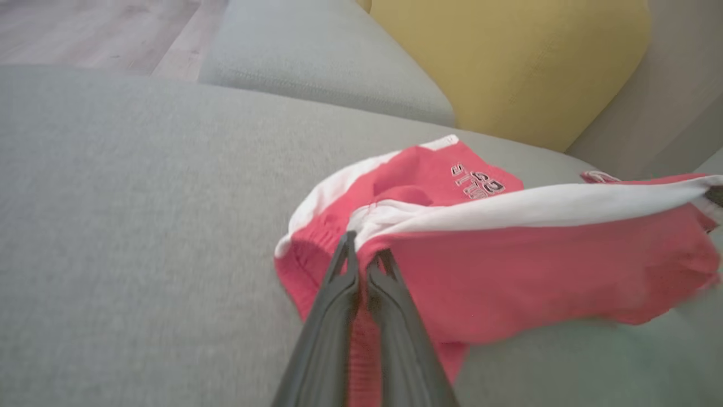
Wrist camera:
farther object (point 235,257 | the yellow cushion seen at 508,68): The yellow cushion seen at 508,68
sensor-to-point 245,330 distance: 15.5 centimeters
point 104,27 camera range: 116.2 centimeters
